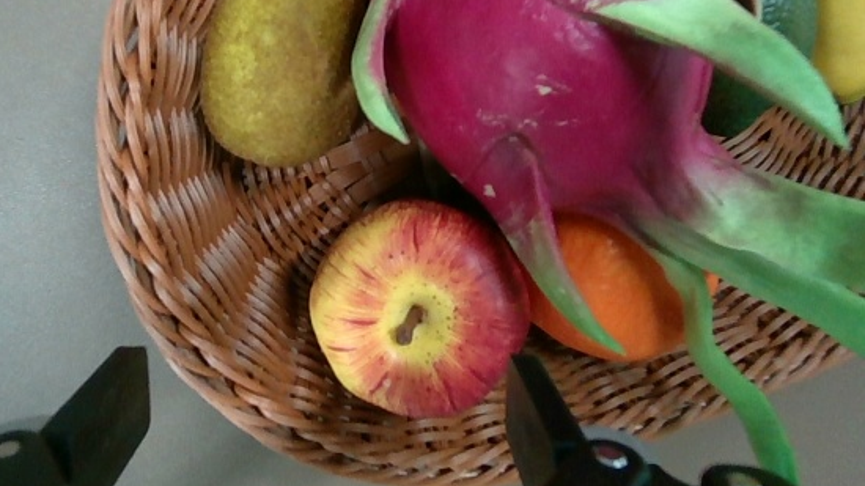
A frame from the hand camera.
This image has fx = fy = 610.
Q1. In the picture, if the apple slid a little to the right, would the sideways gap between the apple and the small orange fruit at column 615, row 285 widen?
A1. no

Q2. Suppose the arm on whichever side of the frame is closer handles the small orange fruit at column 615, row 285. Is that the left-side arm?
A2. no

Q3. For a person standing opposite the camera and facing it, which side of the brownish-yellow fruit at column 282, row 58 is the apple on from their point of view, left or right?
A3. left

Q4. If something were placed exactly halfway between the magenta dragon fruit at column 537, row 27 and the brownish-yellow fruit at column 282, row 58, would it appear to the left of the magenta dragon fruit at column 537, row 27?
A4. yes

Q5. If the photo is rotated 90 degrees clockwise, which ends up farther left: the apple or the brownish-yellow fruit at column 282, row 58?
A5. the apple

